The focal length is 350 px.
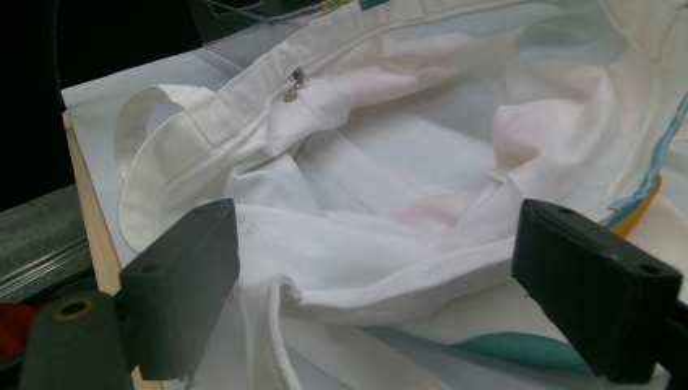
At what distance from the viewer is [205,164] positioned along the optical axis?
8.37 inches

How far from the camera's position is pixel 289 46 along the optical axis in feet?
0.92

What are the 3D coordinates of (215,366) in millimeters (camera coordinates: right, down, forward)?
(-62, 82, 168)

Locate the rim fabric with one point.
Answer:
(390, 281)

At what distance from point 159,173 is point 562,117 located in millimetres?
221

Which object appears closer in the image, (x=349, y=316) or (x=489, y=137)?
(x=349, y=316)

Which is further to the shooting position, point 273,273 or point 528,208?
point 273,273

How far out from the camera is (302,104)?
271 mm

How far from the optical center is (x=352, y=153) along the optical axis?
10.76 inches

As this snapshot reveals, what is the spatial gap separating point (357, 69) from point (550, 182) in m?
0.21

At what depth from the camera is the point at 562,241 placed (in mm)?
77

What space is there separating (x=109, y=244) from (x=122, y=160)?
0.06 metres

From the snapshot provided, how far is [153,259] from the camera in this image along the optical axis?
0.07m

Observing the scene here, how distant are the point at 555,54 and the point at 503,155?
3.84 inches

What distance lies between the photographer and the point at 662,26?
0.17m

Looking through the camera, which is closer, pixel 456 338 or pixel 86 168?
pixel 456 338

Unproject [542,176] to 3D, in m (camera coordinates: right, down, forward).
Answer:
(0.085, -0.008, 0.149)

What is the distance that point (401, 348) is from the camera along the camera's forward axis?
162mm
